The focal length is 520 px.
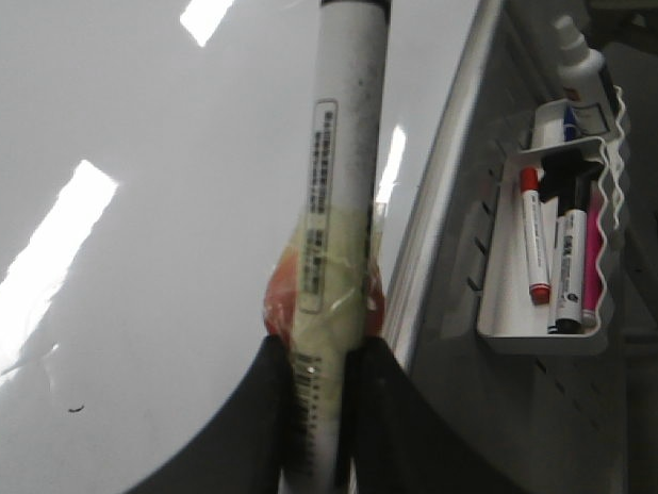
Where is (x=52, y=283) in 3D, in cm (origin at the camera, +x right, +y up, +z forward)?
(-12.7, -1.7, 24.3)

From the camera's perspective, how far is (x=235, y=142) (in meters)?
0.305

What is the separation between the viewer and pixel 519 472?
0.393m

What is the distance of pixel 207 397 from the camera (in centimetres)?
22.9

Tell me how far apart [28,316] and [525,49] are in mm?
521

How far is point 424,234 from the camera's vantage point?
0.284 meters

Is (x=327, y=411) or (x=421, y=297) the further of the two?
(x=421, y=297)

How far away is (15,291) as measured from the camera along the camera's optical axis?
239 millimetres

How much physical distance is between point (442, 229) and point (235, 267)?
0.112 meters

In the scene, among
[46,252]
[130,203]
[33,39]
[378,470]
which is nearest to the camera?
[378,470]

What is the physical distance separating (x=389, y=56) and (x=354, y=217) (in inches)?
11.96

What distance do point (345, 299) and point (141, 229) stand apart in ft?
0.635

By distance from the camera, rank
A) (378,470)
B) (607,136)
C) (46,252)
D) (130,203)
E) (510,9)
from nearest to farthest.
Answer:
(378,470), (46,252), (130,203), (510,9), (607,136)

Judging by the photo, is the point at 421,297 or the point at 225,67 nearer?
the point at 421,297

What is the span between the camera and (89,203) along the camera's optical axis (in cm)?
26.7

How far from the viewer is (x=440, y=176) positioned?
30.8 cm

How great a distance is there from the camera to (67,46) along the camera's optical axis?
0.320m

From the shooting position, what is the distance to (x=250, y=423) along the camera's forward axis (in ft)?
0.260

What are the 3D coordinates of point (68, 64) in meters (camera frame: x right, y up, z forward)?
(-0.156, 0.109, 0.312)

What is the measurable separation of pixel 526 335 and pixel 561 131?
0.255m

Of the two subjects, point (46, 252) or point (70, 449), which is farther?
point (46, 252)

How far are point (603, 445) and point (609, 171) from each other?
27.7 cm

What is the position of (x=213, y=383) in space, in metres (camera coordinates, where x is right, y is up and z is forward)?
(-0.050, -0.060, 0.232)
